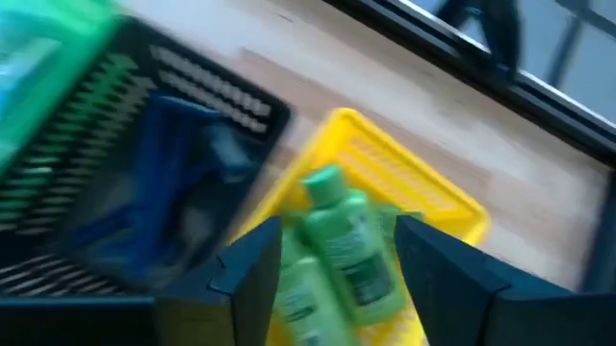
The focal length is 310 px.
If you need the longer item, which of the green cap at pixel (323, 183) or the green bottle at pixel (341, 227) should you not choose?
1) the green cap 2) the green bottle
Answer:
1)
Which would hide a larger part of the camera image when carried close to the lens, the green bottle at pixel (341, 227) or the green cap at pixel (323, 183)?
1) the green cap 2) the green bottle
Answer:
2)
